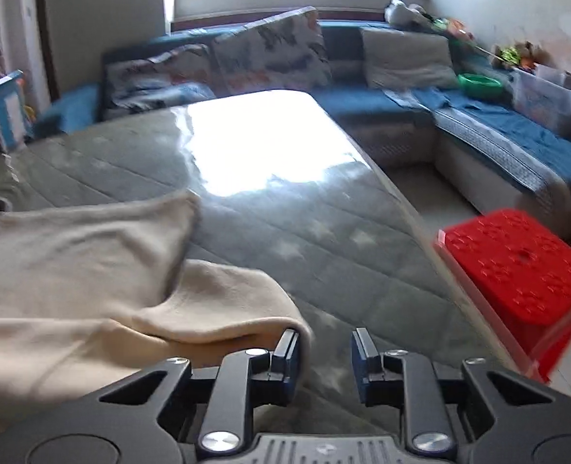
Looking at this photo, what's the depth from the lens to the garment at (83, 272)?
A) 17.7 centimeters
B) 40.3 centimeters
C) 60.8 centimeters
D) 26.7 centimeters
D)
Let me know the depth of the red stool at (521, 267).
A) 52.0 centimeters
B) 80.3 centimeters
A)
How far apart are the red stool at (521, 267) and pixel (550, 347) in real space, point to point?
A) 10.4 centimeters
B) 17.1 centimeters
B)
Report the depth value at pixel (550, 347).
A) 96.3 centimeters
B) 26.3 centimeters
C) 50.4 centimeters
C)
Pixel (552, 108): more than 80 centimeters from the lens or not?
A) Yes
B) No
A)
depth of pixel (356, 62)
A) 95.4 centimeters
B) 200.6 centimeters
B)
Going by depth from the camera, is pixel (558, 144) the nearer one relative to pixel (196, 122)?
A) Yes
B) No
B)
